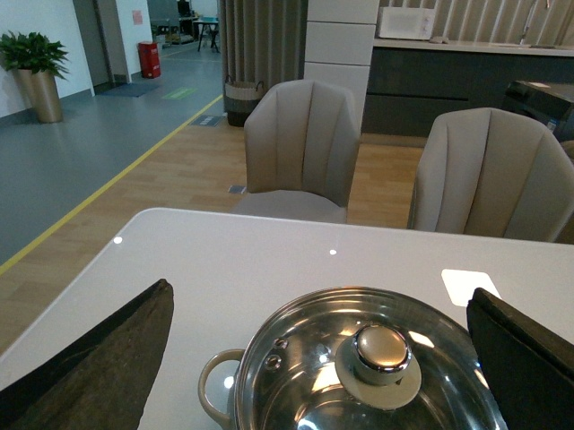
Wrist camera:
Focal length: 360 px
The lid knob located at (381, 350) is positioned to the gripper's right.
Along the gripper's pointing direction, the lid knob located at (381, 350) lies ahead of the fingertips by 11.0cm.
The vertical component of the lid knob located at (381, 350)'s offset from the gripper axis, in the wrist image, is 15.6cm down.
